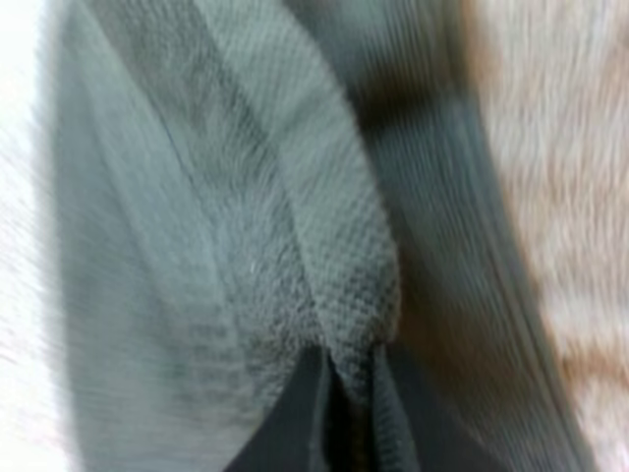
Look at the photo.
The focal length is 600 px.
What distance separates the point at (377,127) from the camera? Answer: approx. 13.5 cm
I want to know how far the point at (281,59) is from the camera. Answer: approx. 13.1 cm
If I'm looking through this camera, how far away is the point at (563,187)? Answer: approx. 14.4 cm
Identify the one closer to the camera: the point at (144,308) or the point at (435,111). Answer: the point at (435,111)
Quick check: how far is the point at (377,127) from the point at (16,297)? Answer: approx. 11.0 cm
Please tell me the depth of the point at (608,162) as seen from the camera. Answer: approx. 14.1 cm
How far from the point at (144,308) is the point at (608,162)? Answer: approx. 12.0 cm
